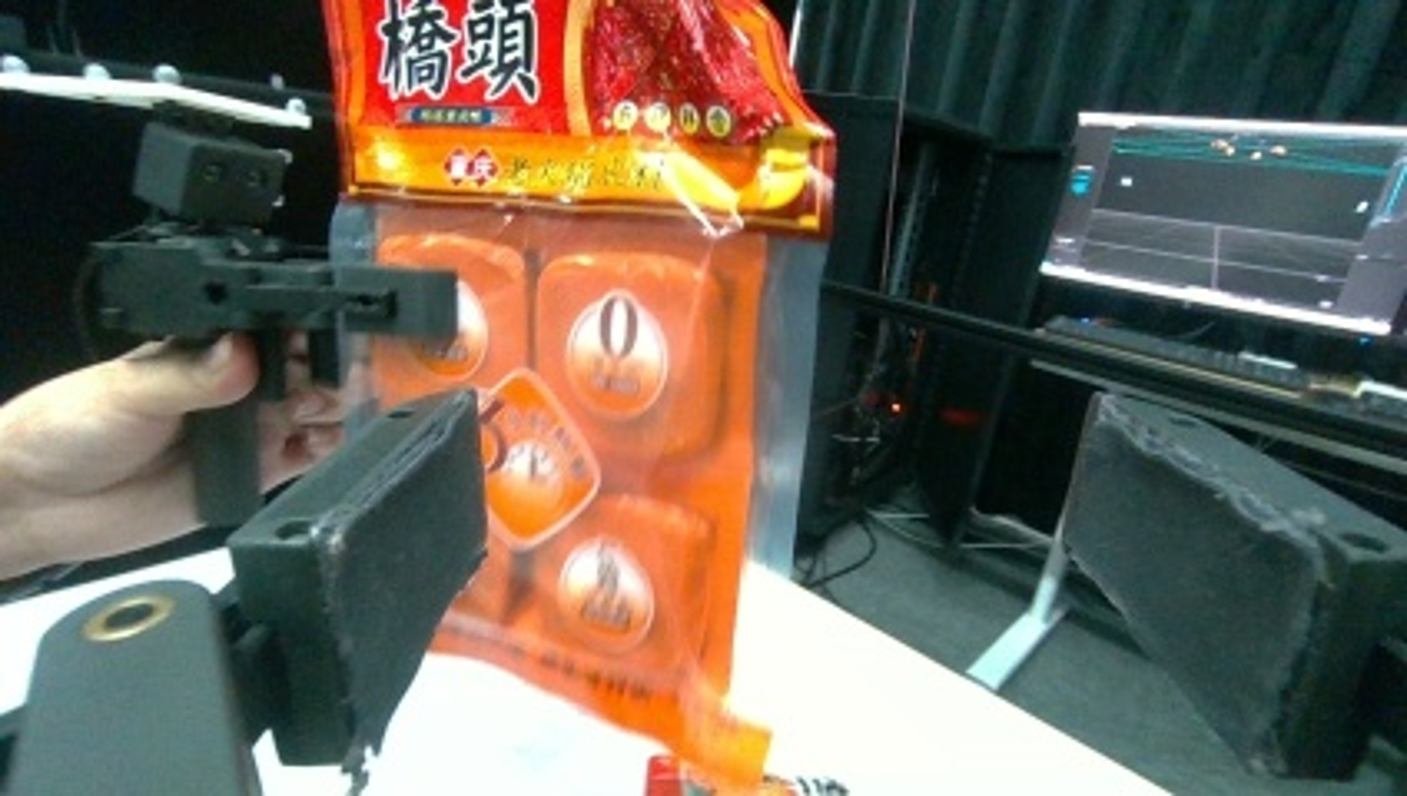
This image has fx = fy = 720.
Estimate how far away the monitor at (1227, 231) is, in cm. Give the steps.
True size ≈ 35.7 cm
Opposite edges: (1223, 310), (1233, 121)
Apparent size = sqrt((1233 - 1223)^2 + (310 - 121)^2) = 189 px
Distance from the camera = focal length * true size / apparent size = 720 * 35.7 / 189 = 136.0 cm
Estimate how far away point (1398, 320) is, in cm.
125.7
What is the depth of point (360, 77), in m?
0.244
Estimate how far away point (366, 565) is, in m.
0.067
